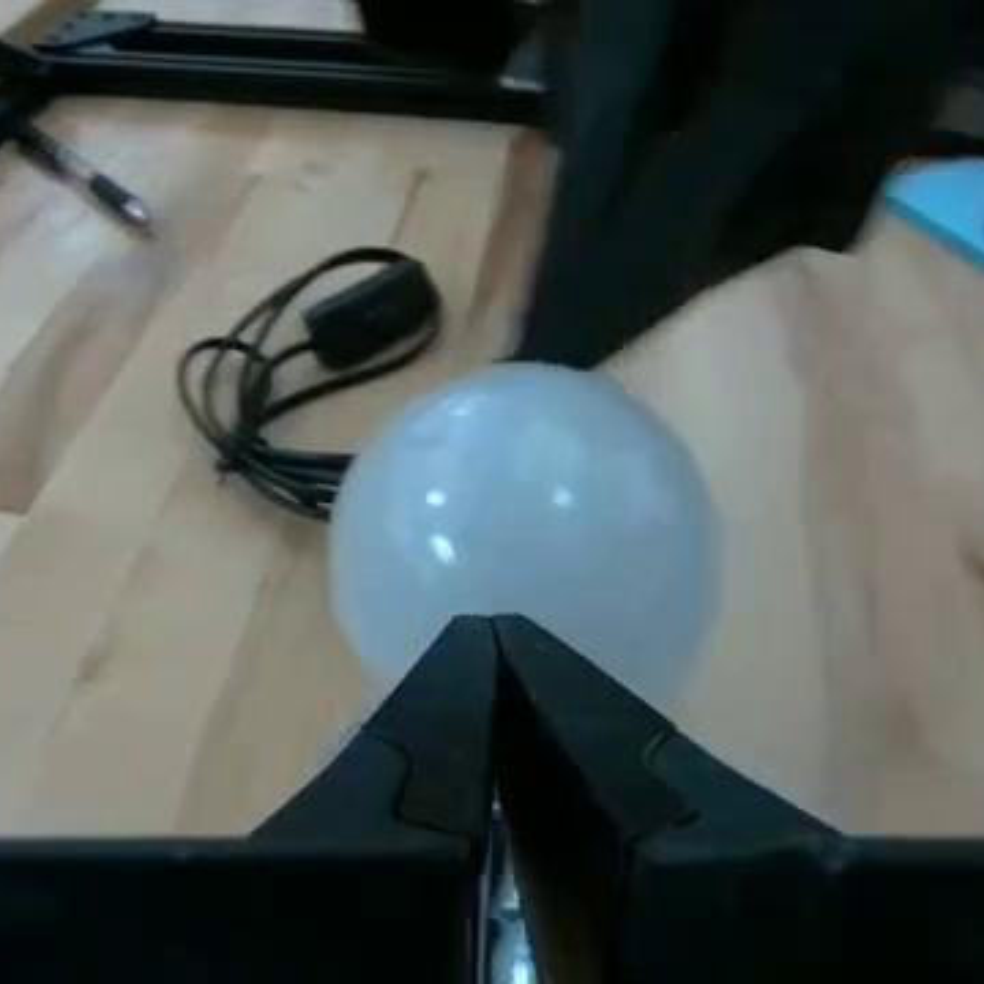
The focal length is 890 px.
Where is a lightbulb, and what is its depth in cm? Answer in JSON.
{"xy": [523, 507], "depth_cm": 12.1}
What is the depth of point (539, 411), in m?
0.126
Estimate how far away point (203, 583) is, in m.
0.291
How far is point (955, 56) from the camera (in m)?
0.135
